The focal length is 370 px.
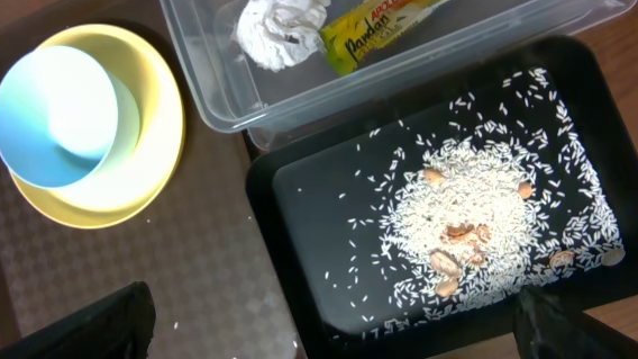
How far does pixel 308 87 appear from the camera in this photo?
0.32 metres

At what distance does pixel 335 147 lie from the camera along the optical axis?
0.32 m

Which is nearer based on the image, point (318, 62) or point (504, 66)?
point (504, 66)

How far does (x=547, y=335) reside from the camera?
0.258 feet

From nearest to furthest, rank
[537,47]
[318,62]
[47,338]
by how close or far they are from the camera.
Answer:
[47,338], [537,47], [318,62]

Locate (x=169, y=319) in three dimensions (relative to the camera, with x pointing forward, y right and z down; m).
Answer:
(0.339, -0.139, 0.129)

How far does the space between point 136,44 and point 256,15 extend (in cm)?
13.2

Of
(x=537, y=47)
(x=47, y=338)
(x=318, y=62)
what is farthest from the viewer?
(x=318, y=62)

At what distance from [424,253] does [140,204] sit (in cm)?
25.3

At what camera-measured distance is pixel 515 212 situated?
0.29 metres

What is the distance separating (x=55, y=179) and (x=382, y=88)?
0.28 m

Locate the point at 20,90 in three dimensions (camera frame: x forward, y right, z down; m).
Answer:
(0.319, -0.256, -0.076)

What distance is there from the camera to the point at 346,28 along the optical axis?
29.4cm

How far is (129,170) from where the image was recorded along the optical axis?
344 millimetres

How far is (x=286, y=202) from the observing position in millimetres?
322

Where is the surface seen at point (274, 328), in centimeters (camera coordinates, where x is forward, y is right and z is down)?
(32.0, -3.9, 13.0)

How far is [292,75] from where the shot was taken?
0.32 meters

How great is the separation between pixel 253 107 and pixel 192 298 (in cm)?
18.2

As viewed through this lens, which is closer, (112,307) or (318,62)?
(112,307)

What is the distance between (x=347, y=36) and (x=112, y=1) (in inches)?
9.34

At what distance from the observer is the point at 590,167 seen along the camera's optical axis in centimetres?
27.9

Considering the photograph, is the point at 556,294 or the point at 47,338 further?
the point at 556,294

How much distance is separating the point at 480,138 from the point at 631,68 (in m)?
0.13
